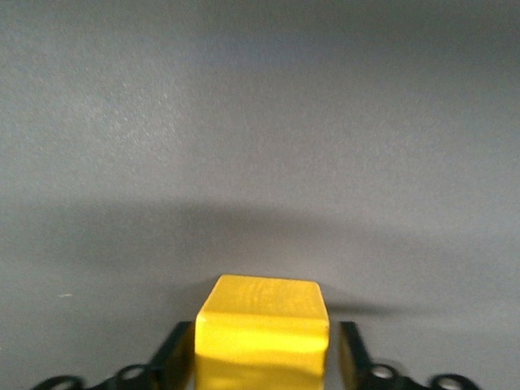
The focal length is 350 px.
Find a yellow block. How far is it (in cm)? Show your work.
Pixel: (260, 327)
Endpoints: (195, 353), (325, 357)
Size in pixels = √((325 - 195)² + (357 - 353)²) = 130 px
Actual size ≈ 4.7 cm
Depth = focal length · actual size / size in pixels = 350 · 4.7 / 130 = 12.7 cm
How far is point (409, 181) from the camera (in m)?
0.17
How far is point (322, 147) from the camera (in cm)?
16.6
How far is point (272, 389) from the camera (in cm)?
12.7
